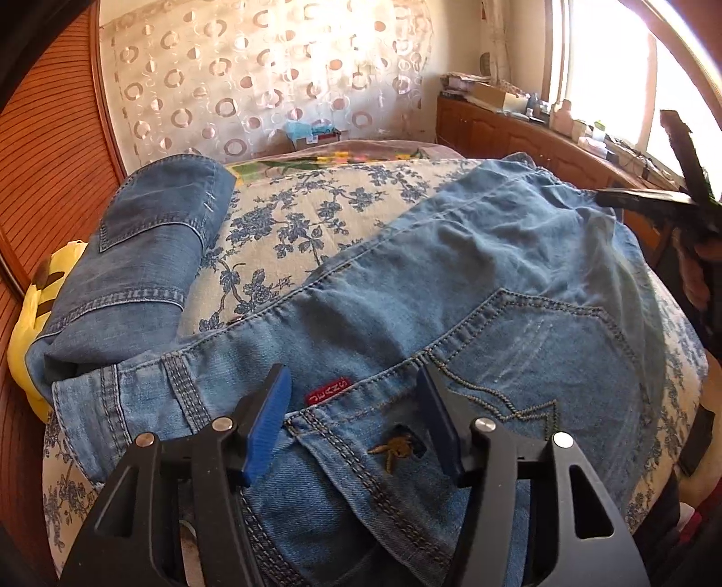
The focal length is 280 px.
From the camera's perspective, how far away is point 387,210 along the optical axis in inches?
10.35

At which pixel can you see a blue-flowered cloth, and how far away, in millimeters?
[307, 217], 259 millimeters

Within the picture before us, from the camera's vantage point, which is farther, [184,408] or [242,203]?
[242,203]

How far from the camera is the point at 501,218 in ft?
0.70

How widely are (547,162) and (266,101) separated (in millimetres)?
1801

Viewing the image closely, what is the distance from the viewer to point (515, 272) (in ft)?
0.52

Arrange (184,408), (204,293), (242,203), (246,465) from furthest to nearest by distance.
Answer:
(242,203)
(204,293)
(184,408)
(246,465)

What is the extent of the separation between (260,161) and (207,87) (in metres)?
0.94

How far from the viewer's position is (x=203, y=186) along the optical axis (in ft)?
0.76

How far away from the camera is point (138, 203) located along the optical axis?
194 millimetres

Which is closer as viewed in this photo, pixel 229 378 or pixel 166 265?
pixel 229 378

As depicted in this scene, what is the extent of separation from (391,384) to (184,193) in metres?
0.24

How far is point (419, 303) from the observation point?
154 millimetres

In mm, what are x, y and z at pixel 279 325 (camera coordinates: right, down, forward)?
(-41, 12, 147)

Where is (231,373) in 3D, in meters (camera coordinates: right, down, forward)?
(-0.059, 0.034, 0.122)

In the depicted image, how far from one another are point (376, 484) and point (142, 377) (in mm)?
119

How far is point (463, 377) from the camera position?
0.390ft

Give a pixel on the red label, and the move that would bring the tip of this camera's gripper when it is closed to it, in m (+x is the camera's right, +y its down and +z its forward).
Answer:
[328, 391], offset (-0.011, 0.005, -0.011)

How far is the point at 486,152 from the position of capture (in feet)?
4.96
